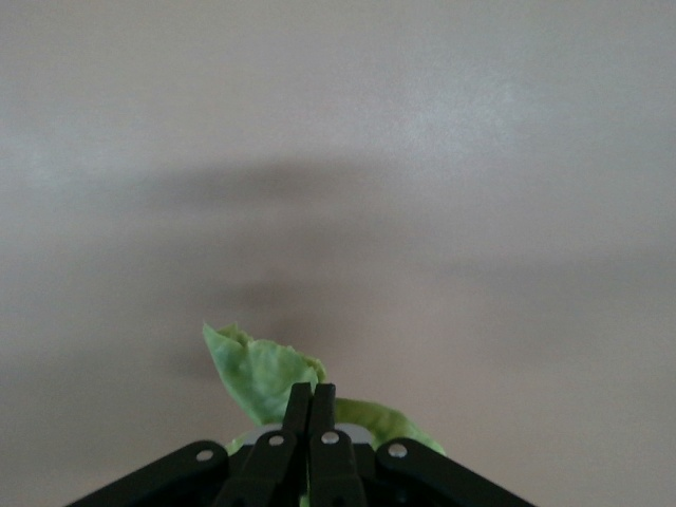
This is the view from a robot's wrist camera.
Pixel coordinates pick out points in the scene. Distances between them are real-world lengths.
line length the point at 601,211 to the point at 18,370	50.9 centimeters.
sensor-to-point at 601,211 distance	30.4 centimeters.
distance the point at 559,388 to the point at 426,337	12.1 centimeters.
